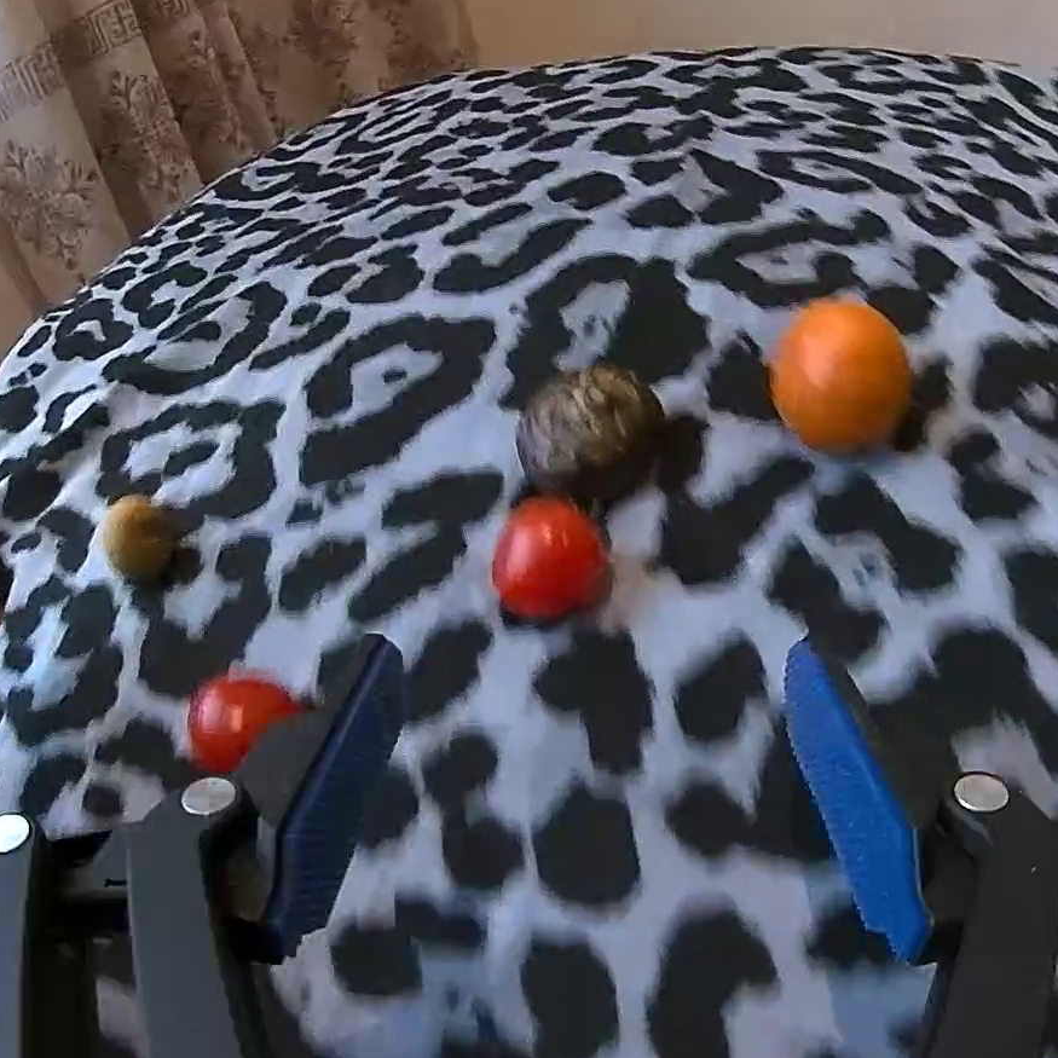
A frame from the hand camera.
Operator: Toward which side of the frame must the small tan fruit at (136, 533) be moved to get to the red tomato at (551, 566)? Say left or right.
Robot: right
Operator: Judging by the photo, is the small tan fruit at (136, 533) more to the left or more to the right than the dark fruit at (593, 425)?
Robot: left
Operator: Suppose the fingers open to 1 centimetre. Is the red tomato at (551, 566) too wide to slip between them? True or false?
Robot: true
